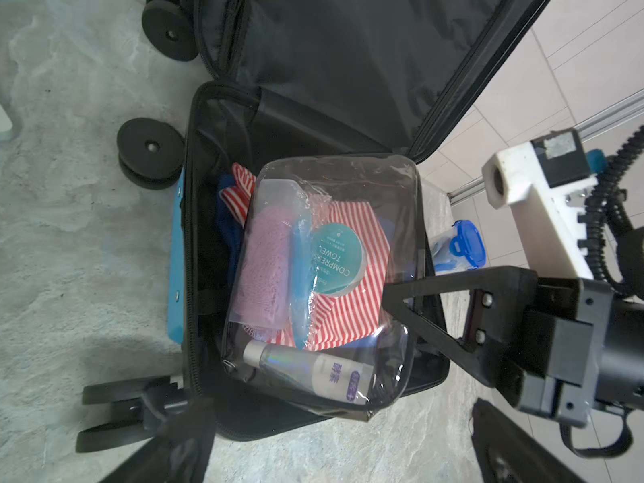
Input: Does the end effector need a leftward or rightward shift to align with the pouch?
Output: left
Input: How far forward along the approach axis does the pouch sit relative to the gripper's fingertips (cm)? Round it. Digits only.
Output: 11
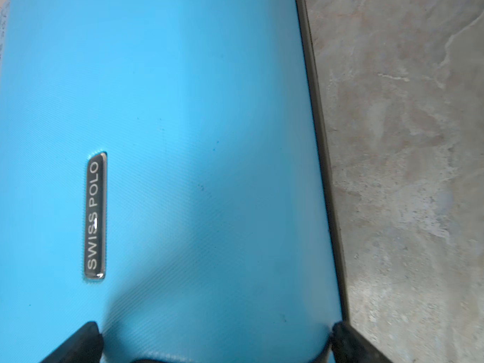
Input: How far forward along the approach axis does the blue shell at (196, 156) sit relative to the gripper's fingertips (cm)? Round it. Digits only.
Output: 2
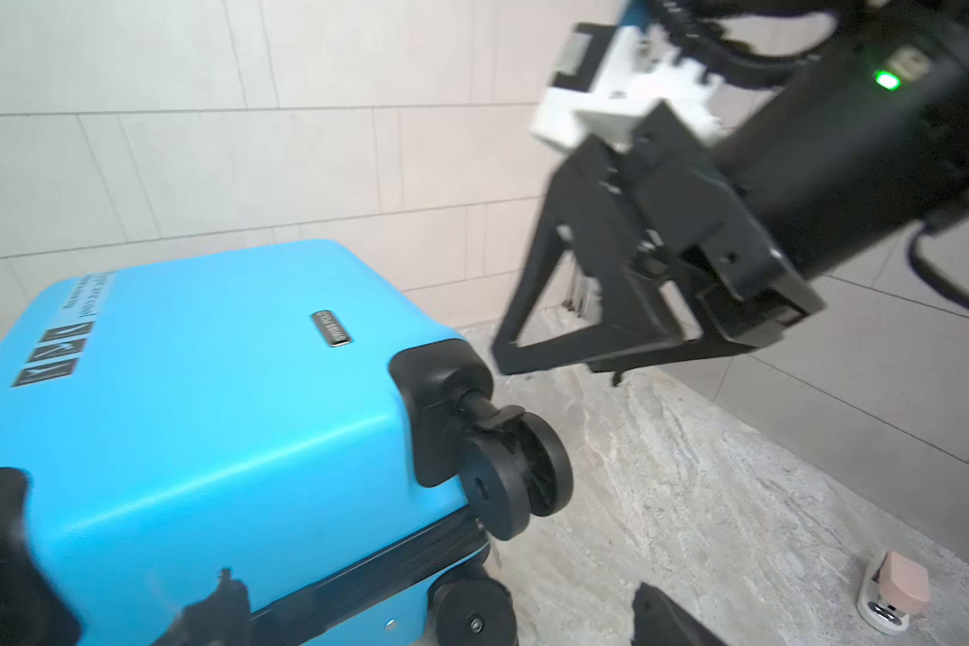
Input: How far forward along the approach axis does the luggage at (184, 424) sit relative to the gripper's fingertips (cm)? Round it. Digits only.
Output: 11
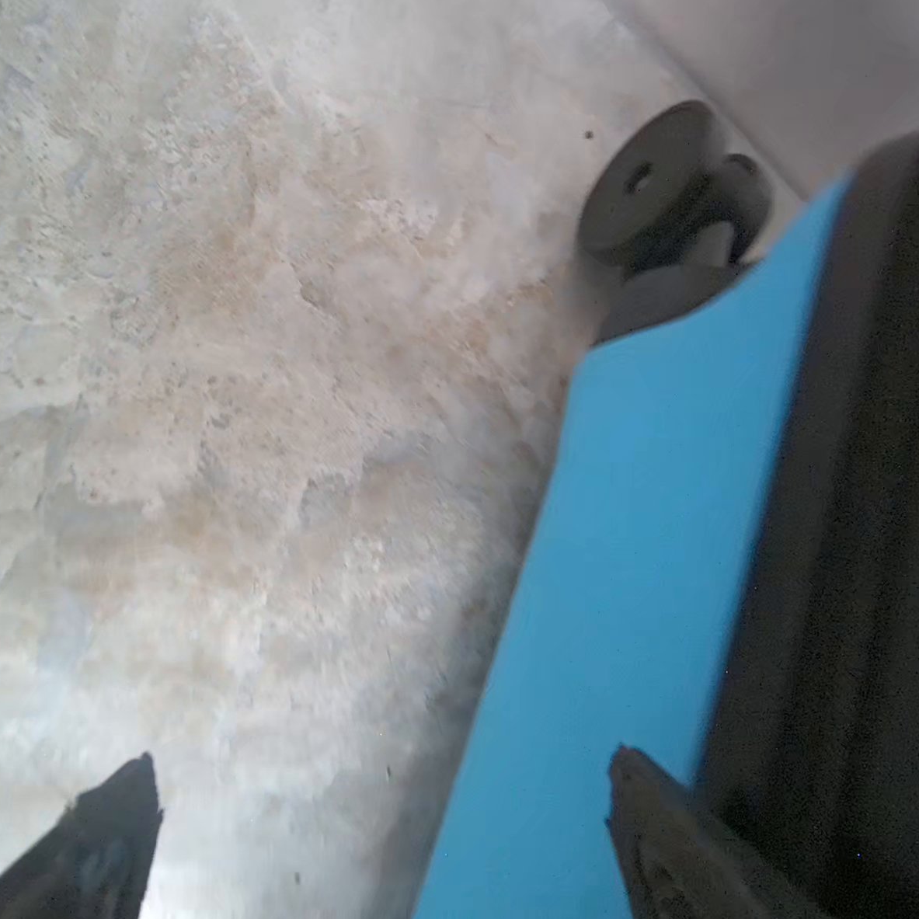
Input: How far forward along the approach axis does the black wheel at (646, 182) sit relative to the gripper's fingertips (cm)? Round it. Digits only.
Output: 16
